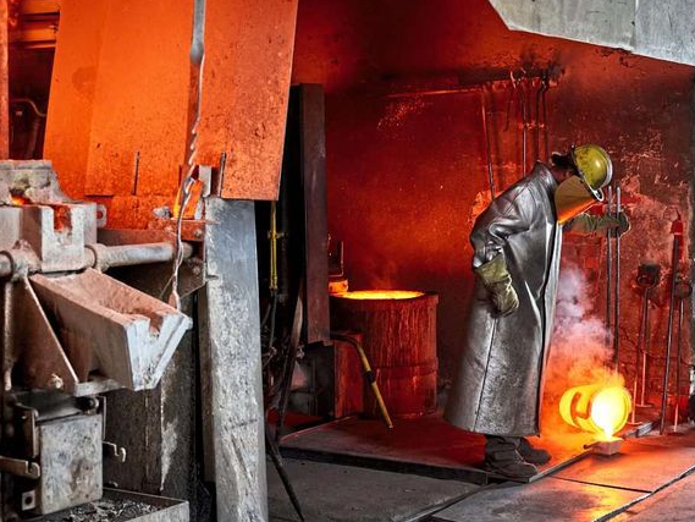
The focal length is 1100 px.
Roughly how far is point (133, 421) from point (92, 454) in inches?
43.4

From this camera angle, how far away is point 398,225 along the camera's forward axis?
8.96 m

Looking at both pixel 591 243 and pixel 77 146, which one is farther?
pixel 591 243

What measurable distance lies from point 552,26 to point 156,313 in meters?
2.96

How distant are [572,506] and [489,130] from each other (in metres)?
3.34

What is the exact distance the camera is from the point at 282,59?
4.79 m

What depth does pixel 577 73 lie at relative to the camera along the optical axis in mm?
8093

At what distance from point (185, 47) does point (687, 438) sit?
4.75m

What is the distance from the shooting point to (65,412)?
3.71 meters

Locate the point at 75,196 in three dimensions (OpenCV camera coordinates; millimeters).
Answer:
(-1233, -294, 5031)

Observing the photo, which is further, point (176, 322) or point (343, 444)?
point (343, 444)

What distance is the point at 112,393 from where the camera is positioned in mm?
4784

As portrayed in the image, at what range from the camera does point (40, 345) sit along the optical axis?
11.8 feet

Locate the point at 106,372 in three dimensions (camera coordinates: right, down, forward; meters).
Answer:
(-0.76, 0.35, 3.53)

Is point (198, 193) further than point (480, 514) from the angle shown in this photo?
No

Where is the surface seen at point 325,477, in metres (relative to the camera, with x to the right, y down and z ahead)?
(-0.13, 1.29, 6.63)

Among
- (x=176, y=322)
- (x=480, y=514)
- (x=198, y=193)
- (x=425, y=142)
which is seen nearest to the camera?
(x=176, y=322)

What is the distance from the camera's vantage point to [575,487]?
6410 mm

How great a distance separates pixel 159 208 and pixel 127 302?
3.09 feet

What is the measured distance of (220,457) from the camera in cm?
495

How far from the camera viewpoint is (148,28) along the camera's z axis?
5.00 meters

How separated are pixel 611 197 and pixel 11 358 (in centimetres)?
537

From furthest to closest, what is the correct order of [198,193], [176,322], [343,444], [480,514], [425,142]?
1. [425,142]
2. [343,444]
3. [480,514]
4. [198,193]
5. [176,322]
